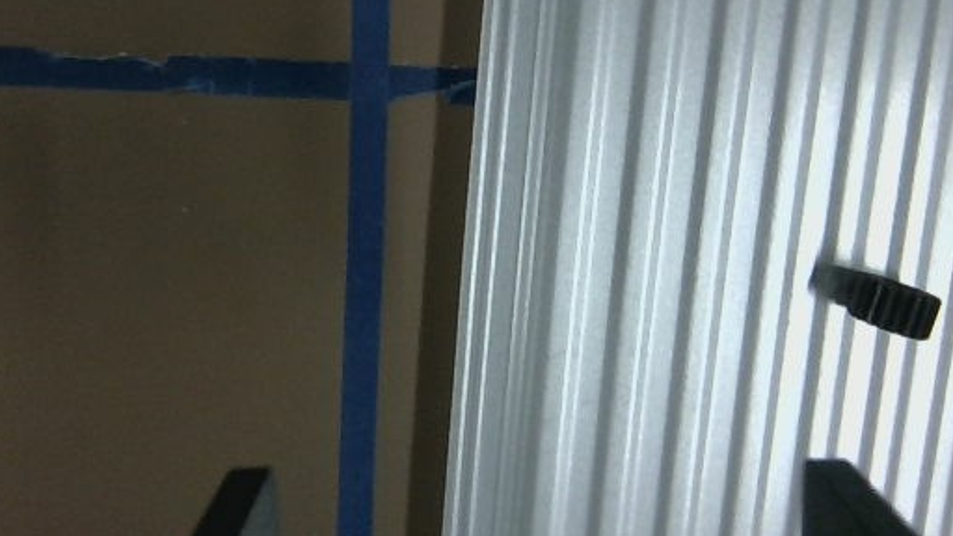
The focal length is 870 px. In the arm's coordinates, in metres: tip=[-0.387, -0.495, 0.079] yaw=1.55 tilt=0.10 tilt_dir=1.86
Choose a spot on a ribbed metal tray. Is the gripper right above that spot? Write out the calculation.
Ribbed metal tray: pixel (773, 45)
Spot straight below the gripper: (486, 360)
Error right in the image ≈ 0.079 m
Error up in the image ≈ 0.084 m
Image right, in the arm's axes = (cos(yaw), sin(yaw)) = (cos(1.55), sin(1.55)) = (0.021, 1.000)
Image up, in the arm's axes = (-sin(yaw), cos(yaw)) = (-1.000, 0.021)
Move = error right × image right + error up × image up = 0.079 × (0.021, 1.000) + 0.084 × (-1.000, 0.021) = (-0.082, 0.081) m
Target = tip + move = (-0.387, -0.495) + (-0.082, 0.081) = (-0.469, -0.414) m
Length of the move = √((-0.082)² + 0.081²) = 0.115 m
Lined up (within 0.02 m)? 0.115 ≥ 0.02, so no
